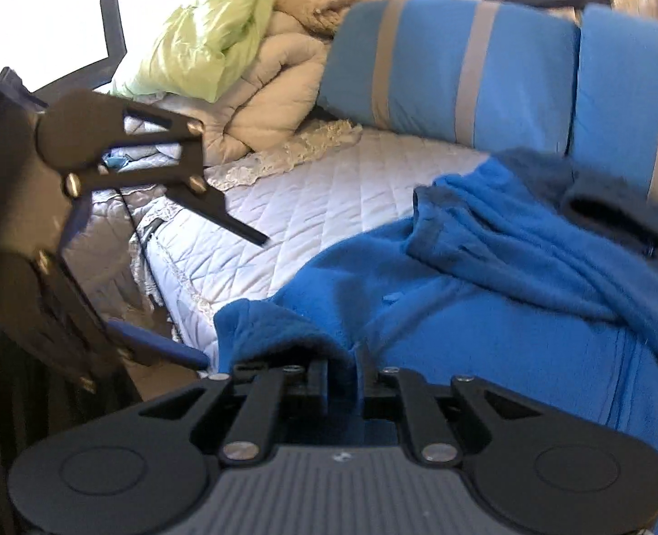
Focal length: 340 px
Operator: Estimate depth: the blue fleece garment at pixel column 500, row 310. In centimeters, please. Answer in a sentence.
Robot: Looking through the camera, the blue fleece garment at pixel column 500, row 310 is about 22.3 centimeters away.
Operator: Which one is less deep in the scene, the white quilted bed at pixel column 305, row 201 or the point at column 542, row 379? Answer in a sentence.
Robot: For the white quilted bed at pixel column 305, row 201 versus the point at column 542, row 379, closer to the camera is the point at column 542, row 379.
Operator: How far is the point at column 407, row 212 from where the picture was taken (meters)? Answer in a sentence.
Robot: The z-distance from the camera to the point at column 407, row 212 is 0.401 meters.
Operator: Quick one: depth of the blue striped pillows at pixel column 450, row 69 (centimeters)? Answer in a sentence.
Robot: From the viewpoint of this photo, the blue striped pillows at pixel column 450, row 69 is 53.8 centimeters away.
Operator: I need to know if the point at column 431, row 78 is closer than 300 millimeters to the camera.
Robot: no
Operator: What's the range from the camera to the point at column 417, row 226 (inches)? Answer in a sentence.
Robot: Relative to the camera, the point at column 417, row 226 sits at a depth of 10.8 inches.
